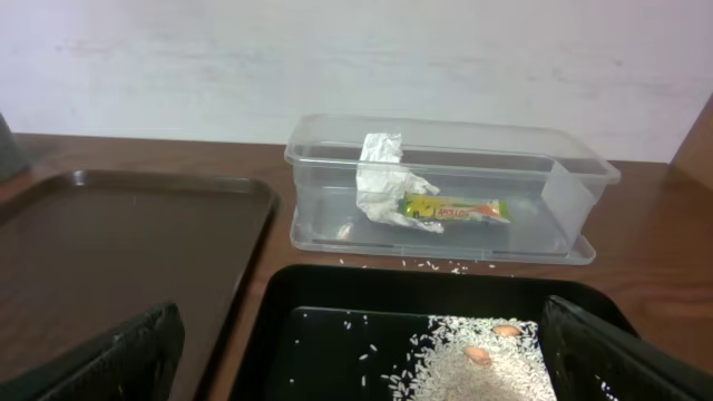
Q1. Advance the TCP 0.074 metres along its approach direction: would it remain short of the black tray at (397,296)?
A1. Yes

Q2. I need to line up with the black tray at (397,296). How far sideways? Measure in m.
A2. Right 0.036 metres

